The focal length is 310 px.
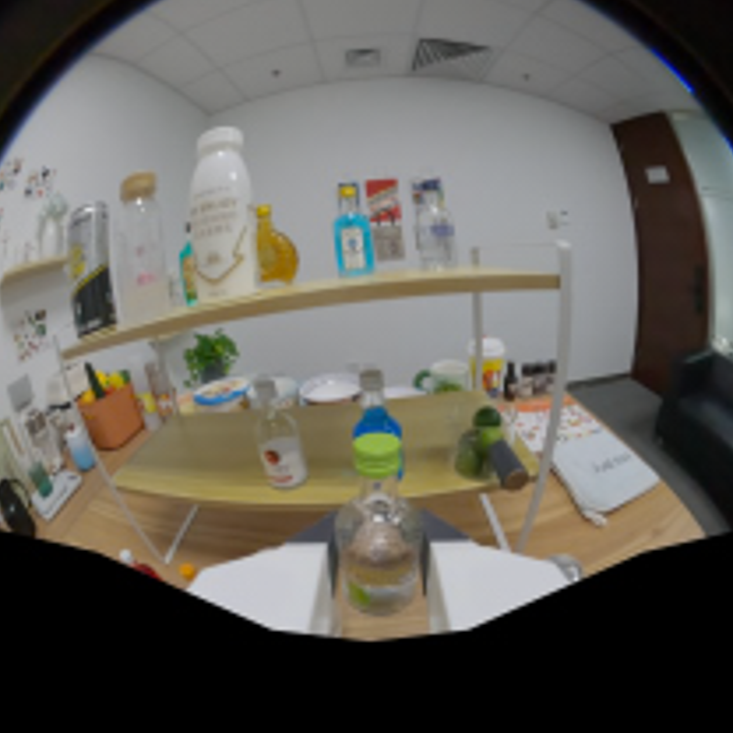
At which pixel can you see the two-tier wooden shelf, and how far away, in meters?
(329,294), 0.183 meters

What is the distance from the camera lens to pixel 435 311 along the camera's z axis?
2010 millimetres

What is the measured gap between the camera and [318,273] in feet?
6.326

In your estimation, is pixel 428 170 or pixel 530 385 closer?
pixel 530 385

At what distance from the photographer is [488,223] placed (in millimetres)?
1811

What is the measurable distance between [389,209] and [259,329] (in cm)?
119.3

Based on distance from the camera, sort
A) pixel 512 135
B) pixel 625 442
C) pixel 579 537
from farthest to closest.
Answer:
pixel 512 135, pixel 625 442, pixel 579 537

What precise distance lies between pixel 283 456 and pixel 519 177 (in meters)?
2.335

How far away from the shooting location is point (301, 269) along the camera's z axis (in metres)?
1.921

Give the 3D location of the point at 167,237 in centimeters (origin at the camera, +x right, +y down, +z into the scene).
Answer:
(-113.1, -72.7, 135.9)

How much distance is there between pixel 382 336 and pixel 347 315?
276 millimetres

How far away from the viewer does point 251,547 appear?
1.182 ft

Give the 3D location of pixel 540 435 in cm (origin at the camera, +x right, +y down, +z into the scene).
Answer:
(34.7, 13.8, 53.3)

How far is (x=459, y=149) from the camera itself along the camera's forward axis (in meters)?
1.641

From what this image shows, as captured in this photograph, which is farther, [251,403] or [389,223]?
[389,223]

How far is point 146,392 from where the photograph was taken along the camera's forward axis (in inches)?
26.80

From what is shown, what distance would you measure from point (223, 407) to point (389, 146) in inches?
75.29

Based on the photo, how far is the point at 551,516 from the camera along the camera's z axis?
13.47 inches
